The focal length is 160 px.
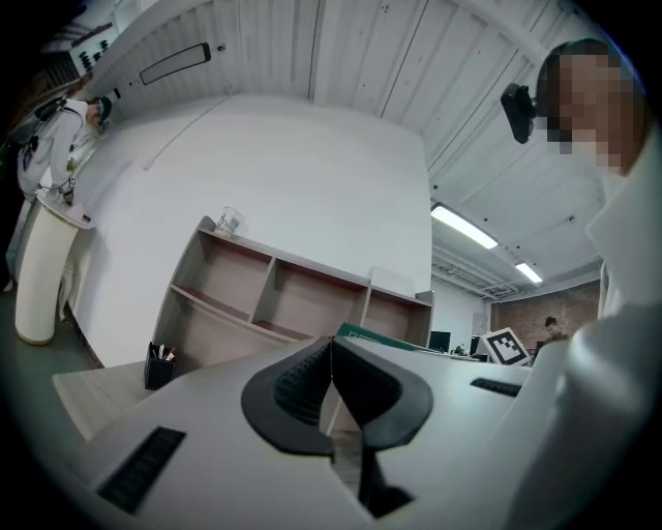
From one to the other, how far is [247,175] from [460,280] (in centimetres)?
488.0

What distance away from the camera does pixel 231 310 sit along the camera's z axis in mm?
458

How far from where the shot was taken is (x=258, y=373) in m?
0.061

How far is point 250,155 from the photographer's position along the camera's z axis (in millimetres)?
733

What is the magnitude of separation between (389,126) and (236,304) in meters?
1.741

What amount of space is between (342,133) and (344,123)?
0.171 metres

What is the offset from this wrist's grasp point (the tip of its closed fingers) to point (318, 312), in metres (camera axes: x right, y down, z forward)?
(-0.052, 0.124, 0.444)

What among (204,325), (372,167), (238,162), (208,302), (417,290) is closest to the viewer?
(208,302)

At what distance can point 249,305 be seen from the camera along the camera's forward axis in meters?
0.520

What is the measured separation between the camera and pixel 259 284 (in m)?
0.548

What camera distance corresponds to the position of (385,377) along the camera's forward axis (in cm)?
6.1

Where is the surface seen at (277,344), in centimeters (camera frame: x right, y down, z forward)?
(-18.2, 28.1, 49.3)

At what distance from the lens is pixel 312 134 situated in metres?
0.868

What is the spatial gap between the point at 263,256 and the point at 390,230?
57.1cm

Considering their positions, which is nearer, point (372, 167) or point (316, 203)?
point (316, 203)

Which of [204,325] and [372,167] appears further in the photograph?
[372,167]

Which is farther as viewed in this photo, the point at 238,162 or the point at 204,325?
the point at 238,162

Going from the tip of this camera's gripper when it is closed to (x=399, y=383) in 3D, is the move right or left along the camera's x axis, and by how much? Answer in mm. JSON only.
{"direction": "right", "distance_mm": 21}

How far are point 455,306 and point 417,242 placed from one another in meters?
4.493

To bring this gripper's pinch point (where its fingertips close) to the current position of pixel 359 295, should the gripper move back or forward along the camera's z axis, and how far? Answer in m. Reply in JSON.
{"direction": "forward", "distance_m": 0.420}

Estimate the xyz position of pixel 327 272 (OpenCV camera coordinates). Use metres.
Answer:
(-0.008, 0.028, 0.472)

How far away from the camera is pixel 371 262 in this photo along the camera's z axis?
644 mm

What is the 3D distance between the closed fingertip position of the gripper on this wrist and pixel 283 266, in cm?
45.7

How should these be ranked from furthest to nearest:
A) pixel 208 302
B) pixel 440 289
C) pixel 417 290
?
pixel 440 289
pixel 417 290
pixel 208 302

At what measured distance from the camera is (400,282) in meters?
0.609

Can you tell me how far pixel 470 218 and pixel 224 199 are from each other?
291.4cm

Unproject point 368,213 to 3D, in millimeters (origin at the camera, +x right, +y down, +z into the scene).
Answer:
(186, -240, 719)
